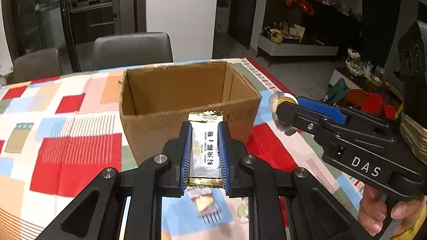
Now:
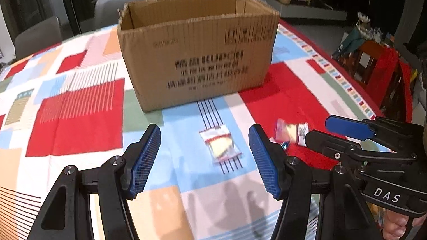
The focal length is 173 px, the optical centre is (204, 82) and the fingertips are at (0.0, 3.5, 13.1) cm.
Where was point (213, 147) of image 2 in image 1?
[197, 203]
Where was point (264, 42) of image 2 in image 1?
[245, 120]
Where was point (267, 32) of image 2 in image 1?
[249, 112]
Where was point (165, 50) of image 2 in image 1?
[159, 131]
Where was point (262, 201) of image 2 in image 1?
out of view
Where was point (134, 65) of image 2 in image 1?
[133, 141]
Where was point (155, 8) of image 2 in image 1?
[151, 76]
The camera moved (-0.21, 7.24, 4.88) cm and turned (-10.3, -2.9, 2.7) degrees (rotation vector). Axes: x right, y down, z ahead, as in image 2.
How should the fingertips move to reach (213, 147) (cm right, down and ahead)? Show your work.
Match in image 1: (197, 203)
Lens distortion: too large to triangulate
Estimated depth ~ 23.0 cm
Right of the camera ~ 1.3 cm
Down from the camera ~ 9.0 cm
From the fingertips = (right, down, depth) - fingertips = (1.3, 9.0, 23.0) - (0.0, 3.5, 13.1) = (1.3, 5.5, 9.9) cm
Is that point where the fingertips would close? no
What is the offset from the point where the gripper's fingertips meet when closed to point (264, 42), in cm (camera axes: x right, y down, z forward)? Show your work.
Match in image 1: (245, 120)
Lens distortion: too large to triangulate
Estimated depth ~ 25.3 cm
Right of the camera ~ 9.4 cm
Down from the camera ~ -6.3 cm
From the fingertips = (right, down, depth) - fingertips = (9.4, -6.3, 25.3) - (0.0, 3.5, 13.1) = (9.4, -9.8, 12.2) cm
Is that point where the fingertips would close? no
